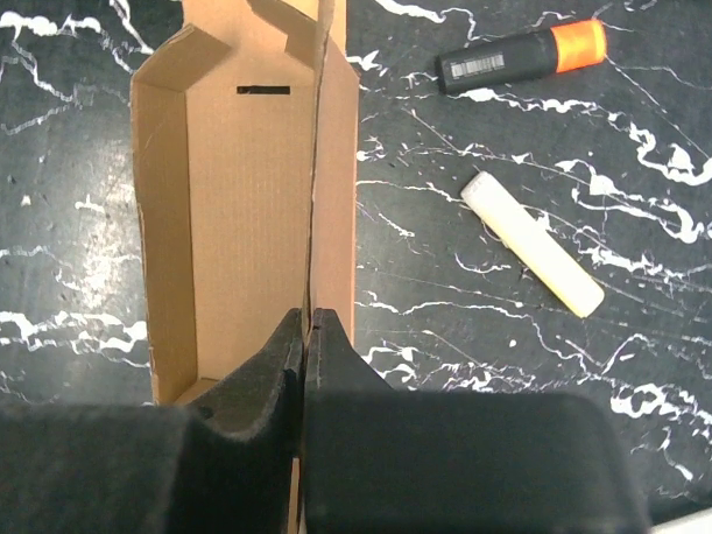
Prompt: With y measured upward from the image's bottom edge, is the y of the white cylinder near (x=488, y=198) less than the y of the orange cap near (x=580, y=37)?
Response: yes

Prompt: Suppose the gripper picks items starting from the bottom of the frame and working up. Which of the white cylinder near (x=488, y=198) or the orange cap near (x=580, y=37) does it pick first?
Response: the white cylinder

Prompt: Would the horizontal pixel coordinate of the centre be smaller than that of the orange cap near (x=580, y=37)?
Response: yes

